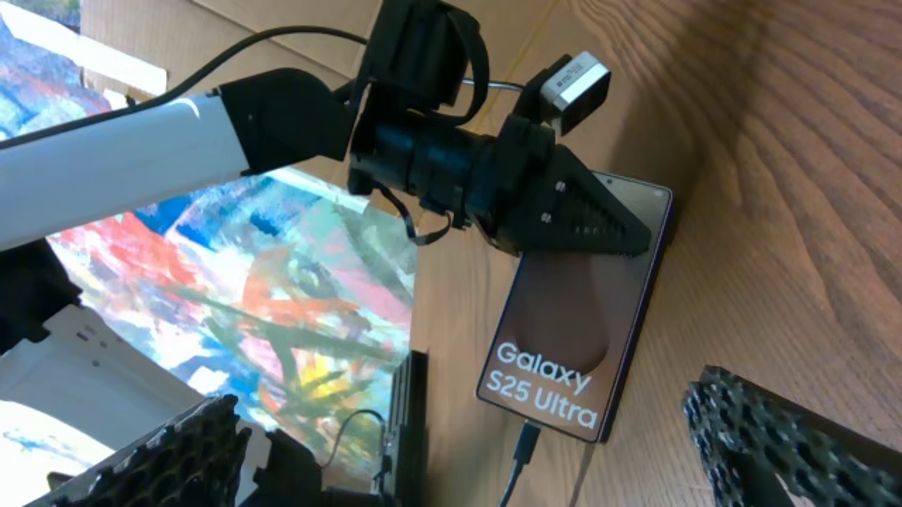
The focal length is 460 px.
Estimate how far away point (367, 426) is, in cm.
140.2
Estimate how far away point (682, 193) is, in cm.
27.9
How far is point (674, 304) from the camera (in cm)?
25.3
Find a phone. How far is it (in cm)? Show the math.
Position in the image: (553, 378)
Endpoints: (515, 278), (642, 320)
Apparent size = sqrt((642 - 515)^2 + (320 - 278)^2) = 134 px
Actual size: about 7.8 cm
Distance from the camera = focal length * actual size / apparent size = 460 * 7.8 / 134 = 26.8 cm
